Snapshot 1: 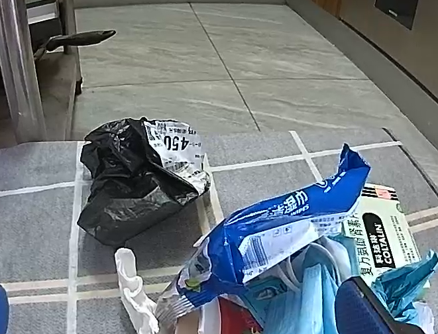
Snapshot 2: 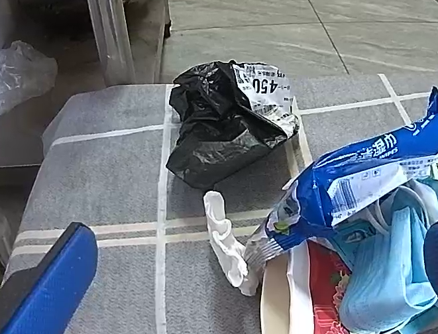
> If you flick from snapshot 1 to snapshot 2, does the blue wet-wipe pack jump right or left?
Right
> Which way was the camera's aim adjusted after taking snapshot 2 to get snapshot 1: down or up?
Up
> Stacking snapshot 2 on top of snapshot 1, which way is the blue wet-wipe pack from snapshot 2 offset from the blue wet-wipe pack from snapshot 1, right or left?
Right
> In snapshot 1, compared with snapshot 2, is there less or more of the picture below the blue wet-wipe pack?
Less
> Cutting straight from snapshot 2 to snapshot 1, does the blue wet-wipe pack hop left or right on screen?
Left
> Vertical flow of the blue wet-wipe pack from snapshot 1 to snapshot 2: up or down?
Up
